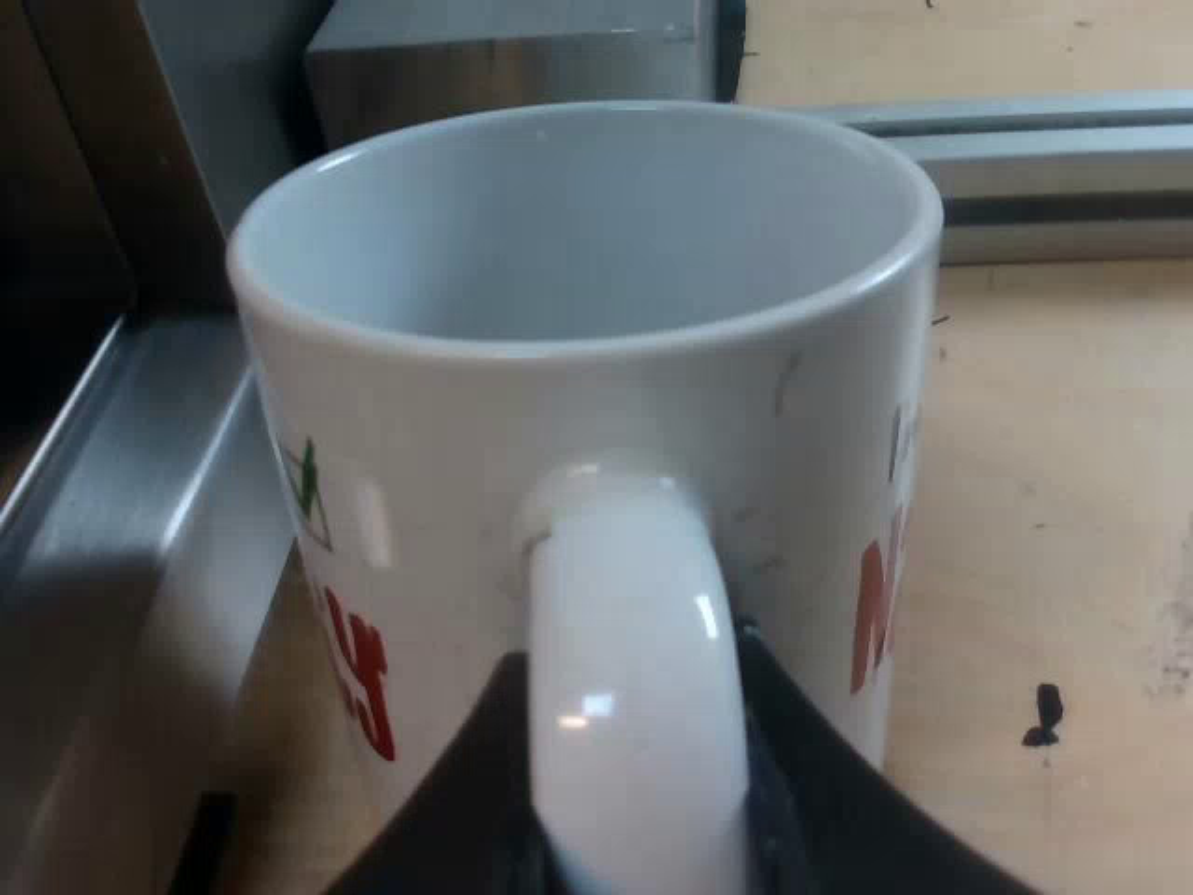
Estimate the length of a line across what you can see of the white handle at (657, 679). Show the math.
Actual span ≈ 1.7 cm
Opposite edges: (529, 683), (738, 678)
Apparent span = √((738 - 529)² + (683 - 678)²) = 209 px
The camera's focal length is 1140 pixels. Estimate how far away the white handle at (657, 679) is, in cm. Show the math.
Depth = focal length × actual span / apparent span = 1140 × 1.7 / 209 = 9.3 cm
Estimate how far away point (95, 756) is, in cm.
15.0
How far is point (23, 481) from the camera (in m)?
0.174
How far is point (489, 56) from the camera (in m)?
0.228
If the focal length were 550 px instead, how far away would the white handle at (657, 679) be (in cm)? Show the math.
Depth = focal length × actual span / apparent span = 550 × 1.7 / 209 = 4.5 cm
